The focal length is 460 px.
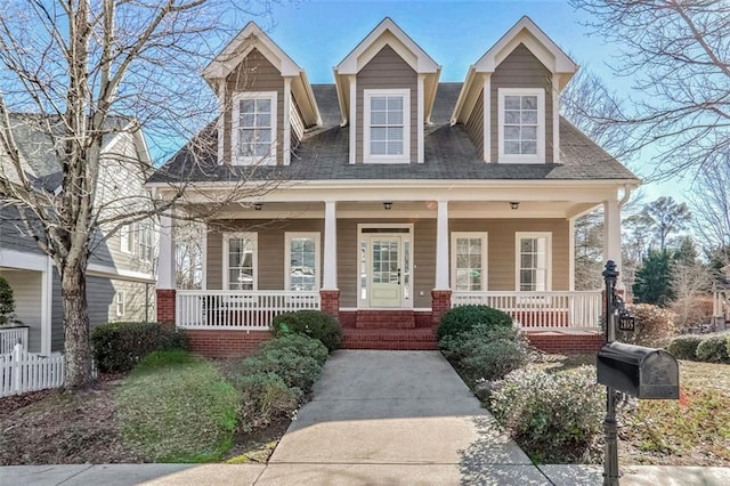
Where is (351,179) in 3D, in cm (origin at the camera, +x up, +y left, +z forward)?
(141, 29, 1029)

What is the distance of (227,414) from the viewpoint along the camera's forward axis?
5309 mm

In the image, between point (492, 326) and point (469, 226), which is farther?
point (469, 226)

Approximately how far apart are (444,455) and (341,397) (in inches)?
86.3

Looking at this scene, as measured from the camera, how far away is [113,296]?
15.7 m

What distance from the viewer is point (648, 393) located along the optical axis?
122 inches

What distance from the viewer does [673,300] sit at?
2975 centimetres

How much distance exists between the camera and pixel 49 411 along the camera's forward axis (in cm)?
634

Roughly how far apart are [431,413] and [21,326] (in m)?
10.9

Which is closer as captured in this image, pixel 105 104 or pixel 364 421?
pixel 364 421

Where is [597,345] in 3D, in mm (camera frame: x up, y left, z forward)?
(-2223, -5054, 10023)

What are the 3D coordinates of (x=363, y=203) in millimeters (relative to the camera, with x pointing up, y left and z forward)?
(1034, 45, 12102)

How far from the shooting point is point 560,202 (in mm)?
11773

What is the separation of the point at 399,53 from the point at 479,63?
1952mm

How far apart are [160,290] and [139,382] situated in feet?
11.2

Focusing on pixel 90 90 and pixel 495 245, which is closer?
pixel 90 90

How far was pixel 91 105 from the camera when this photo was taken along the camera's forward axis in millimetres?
6570

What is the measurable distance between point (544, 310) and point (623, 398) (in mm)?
7217

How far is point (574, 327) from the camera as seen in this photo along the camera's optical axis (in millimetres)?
10547

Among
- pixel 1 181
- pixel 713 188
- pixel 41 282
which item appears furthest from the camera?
pixel 713 188

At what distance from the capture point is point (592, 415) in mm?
4715

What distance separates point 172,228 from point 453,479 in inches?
325

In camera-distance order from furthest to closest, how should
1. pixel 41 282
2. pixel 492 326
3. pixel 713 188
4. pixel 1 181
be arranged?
pixel 713 188, pixel 41 282, pixel 492 326, pixel 1 181
